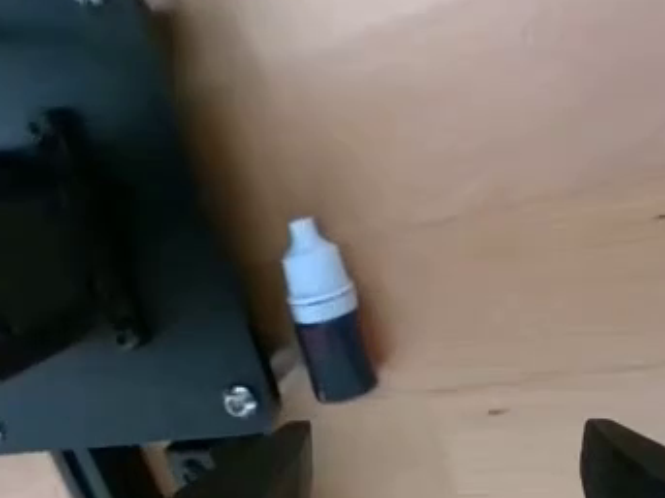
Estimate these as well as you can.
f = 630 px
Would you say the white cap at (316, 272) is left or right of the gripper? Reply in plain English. left
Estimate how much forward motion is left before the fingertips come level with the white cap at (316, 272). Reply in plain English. About 6.1 centimeters.
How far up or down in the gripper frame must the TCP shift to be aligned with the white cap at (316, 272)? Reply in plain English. Moving 1.6 centimeters up aligns it.
